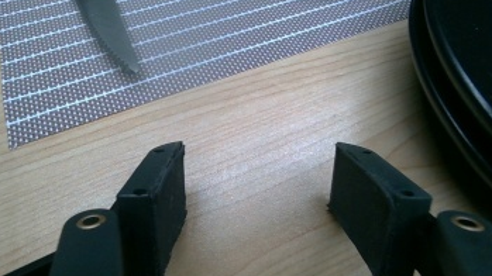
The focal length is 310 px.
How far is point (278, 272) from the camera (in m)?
0.097
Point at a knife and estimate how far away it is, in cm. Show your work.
Pixel: (97, 10)
Edges: (92, 29), (121, 17)
Size in the image = √((121 - 92)² + (29 - 17)²) = 31 px
Actual size ≈ 1.5 cm
Distance = focal length · actual size / size in the image = 310 · 1.5 / 31 = 15.0 cm
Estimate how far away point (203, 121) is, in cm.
12.6
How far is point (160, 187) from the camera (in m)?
0.072
